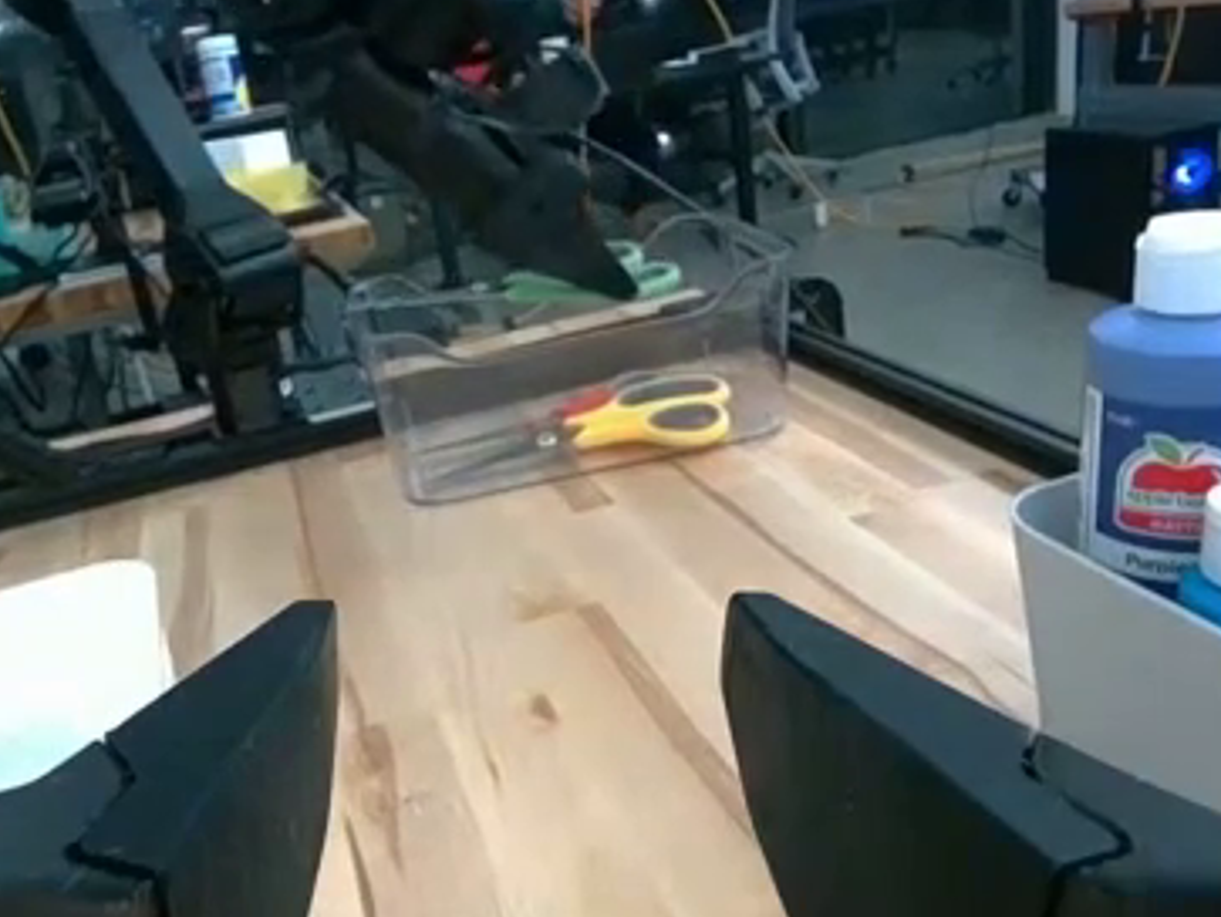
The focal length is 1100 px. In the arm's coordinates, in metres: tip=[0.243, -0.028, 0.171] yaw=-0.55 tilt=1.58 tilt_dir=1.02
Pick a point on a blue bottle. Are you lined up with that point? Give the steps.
Blue bottle: at (1161, 379)
Where the gripper would land if lowered straight down: below the picture
Offset right in the picture ≈ 0.171 m
Offset up in the picture ≈ 0.192 m
Picture right, in the arm's axes = (cos(yaw), sin(yaw)) = (cos(-0.55), sin(-0.55)) = (0.853, -0.523)
Picture up, in the arm's axes = (-sin(yaw), cos(yaw)) = (0.523, 0.853)
Move = offset right × picture right + offset up × picture up = 0.171 × (0.853, -0.523) + 0.192 × (0.523, 0.853) = (0.246, 0.074) m
Target = tip + move = (0.243, -0.028) + (0.246, 0.074) = (0.489, 0.046) m
Length of the move = √(0.246² + 0.074²) = 0.257 m
Lined up (within 0.02 m)? 0.257 ≥ 0.02, so no
